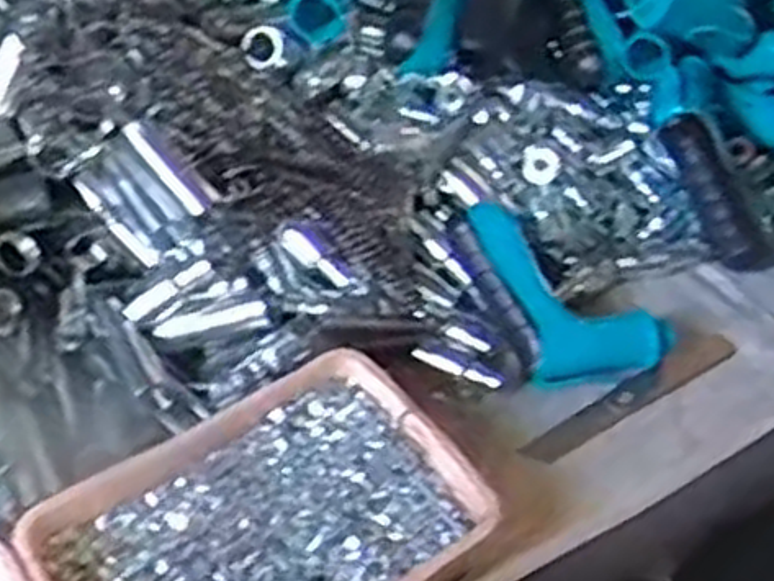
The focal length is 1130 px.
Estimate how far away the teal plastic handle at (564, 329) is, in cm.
64.0
